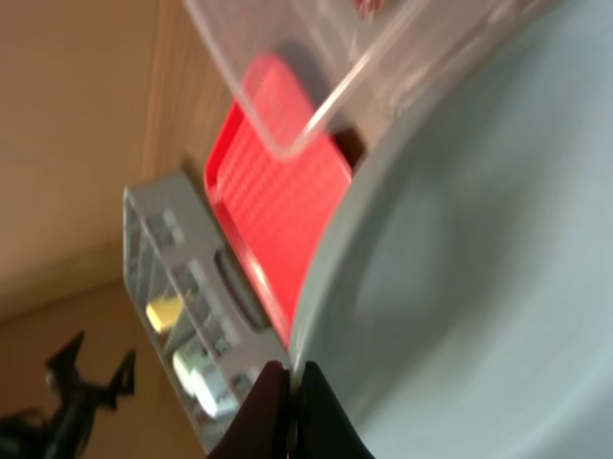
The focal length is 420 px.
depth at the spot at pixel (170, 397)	111.3 centimetres
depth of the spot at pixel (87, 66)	59.1 centimetres
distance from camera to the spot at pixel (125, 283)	101.9 centimetres
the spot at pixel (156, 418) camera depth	107.8 centimetres
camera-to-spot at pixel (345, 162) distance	36.6 centimetres
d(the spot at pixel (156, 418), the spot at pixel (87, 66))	89.0 centimetres
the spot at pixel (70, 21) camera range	51.0 centimetres
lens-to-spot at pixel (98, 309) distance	116.1 centimetres
